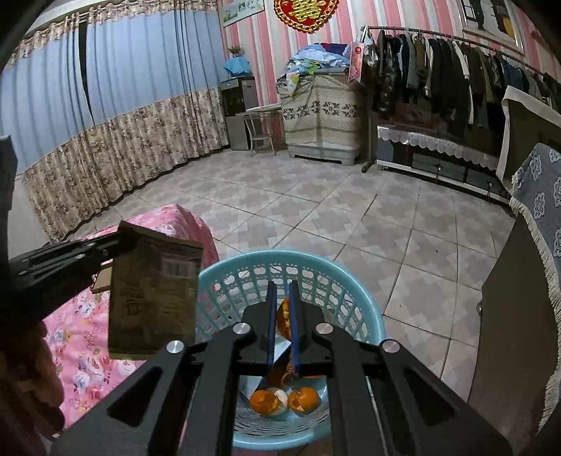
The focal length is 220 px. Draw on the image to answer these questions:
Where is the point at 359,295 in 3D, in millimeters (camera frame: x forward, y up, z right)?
(226, -73, 88)

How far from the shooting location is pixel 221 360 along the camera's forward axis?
0.058 metres

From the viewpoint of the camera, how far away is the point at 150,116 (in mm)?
1971

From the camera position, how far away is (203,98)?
2370 mm

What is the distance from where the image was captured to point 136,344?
133 mm

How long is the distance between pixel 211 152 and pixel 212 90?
0.932 meters

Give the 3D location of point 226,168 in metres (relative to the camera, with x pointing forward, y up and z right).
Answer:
(2.176, 0.647, -0.580)

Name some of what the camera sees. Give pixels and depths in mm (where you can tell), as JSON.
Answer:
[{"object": "basket", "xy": [281, 254], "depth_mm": 292}, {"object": "orange wrapper", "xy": [285, 316]}]

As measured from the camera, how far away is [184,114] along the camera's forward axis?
90.32 inches

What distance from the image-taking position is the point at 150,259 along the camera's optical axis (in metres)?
0.159

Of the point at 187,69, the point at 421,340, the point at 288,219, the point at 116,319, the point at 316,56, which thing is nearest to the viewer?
the point at 116,319

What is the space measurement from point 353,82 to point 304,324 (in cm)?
191.4

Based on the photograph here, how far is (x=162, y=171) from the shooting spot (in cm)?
237.9

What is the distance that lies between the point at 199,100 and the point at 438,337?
3.217 meters

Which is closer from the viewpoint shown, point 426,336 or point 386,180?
point 426,336

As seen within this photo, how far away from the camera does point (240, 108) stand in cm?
245.2

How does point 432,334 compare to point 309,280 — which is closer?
point 309,280

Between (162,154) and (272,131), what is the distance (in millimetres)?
1422
